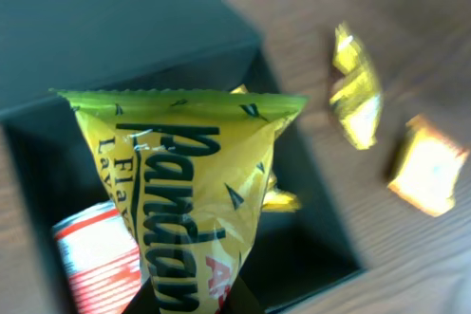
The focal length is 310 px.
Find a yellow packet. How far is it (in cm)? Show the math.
Pixel: (434, 157)
Edges: (402, 158), (457, 175)
Size in the image = sqrt((457 - 402)^2 + (175 - 158)^2) = 58 px
Real size ≈ 5.5 cm
Distance from the camera = focal length * real size / size in the image = 310 * 5.5 / 58 = 29.4 cm
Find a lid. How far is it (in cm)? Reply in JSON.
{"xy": [73, 44], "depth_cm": 22.8}
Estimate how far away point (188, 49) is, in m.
0.21
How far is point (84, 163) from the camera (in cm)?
27.3
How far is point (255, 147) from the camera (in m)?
0.07
